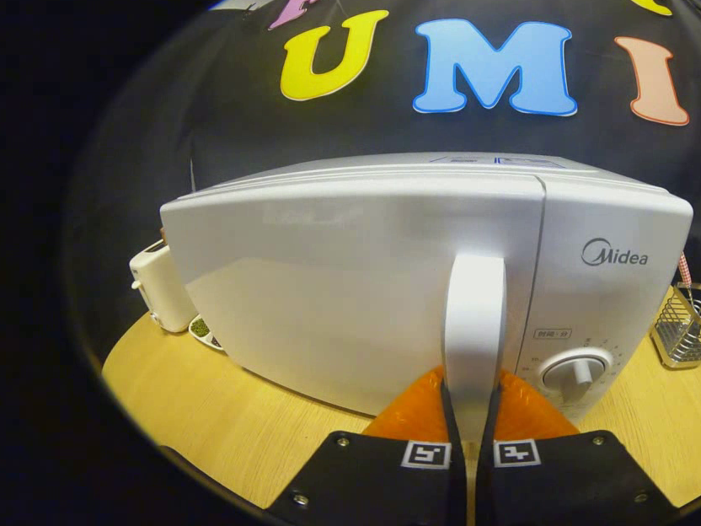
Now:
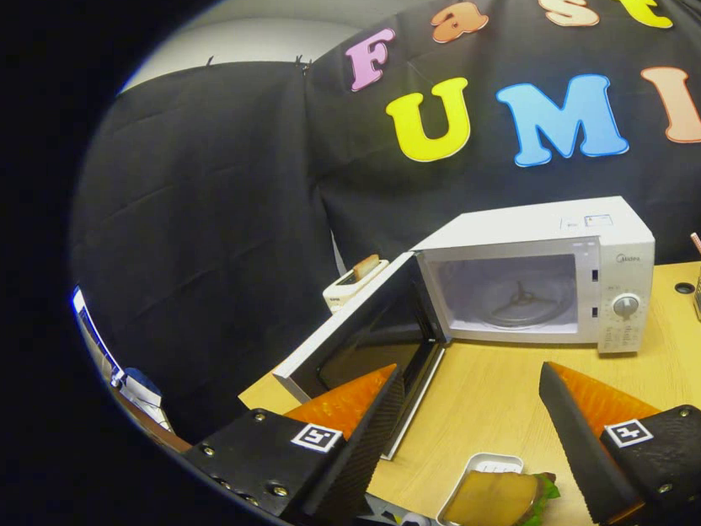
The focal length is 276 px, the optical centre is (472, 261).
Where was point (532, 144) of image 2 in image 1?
[443, 85]
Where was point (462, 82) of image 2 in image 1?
[383, 14]
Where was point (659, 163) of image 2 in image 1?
[614, 137]
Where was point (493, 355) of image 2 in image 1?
[300, 410]
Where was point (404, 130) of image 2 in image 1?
[292, 64]
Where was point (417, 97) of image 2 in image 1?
[324, 30]
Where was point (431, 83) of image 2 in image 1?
[347, 16]
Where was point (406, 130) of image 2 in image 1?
[294, 64]
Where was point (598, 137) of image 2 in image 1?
[538, 91]
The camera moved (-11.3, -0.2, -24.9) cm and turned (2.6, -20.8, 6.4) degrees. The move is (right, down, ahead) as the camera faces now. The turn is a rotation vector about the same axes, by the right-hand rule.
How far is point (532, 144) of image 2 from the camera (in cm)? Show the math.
Match in image 1: (443, 85)
Lens distortion: too large to triangulate
Estimated depth ≈ 72.6 cm
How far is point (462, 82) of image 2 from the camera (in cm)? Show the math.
Match in image 1: (383, 14)
Lens distortion: too large to triangulate
Estimated depth ≈ 70.8 cm
